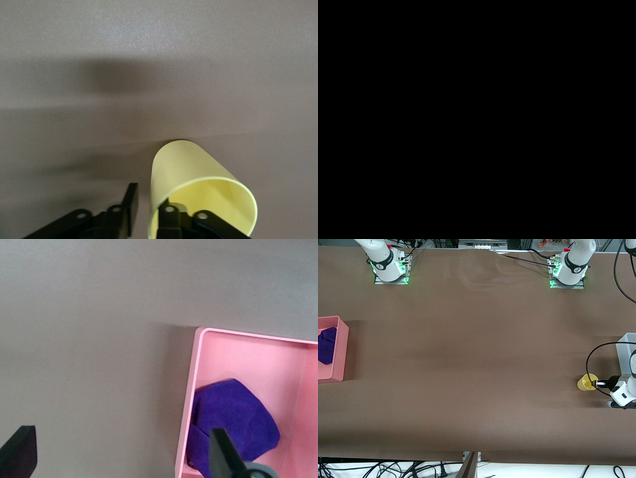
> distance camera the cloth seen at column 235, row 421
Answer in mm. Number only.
552
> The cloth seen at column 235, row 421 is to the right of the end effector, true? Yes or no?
Yes
